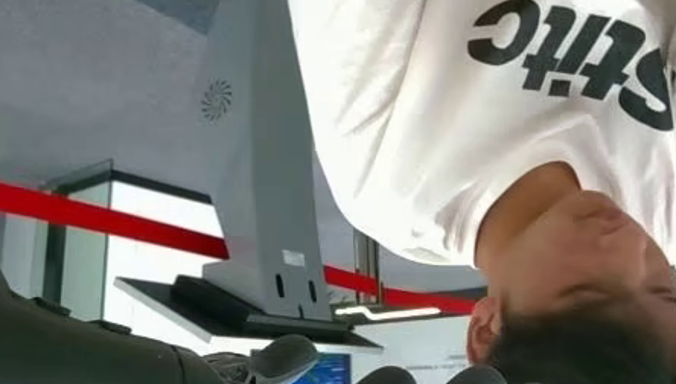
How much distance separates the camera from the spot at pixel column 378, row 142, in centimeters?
63.4 cm or so.

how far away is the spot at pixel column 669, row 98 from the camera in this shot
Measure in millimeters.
It's 649 mm away.

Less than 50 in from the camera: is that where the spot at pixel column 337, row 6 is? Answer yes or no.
Yes.

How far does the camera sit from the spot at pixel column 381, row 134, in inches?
24.9 in from the camera.

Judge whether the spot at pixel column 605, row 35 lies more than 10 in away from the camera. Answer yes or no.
Yes.

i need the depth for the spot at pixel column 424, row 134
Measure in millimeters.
624 mm from the camera.

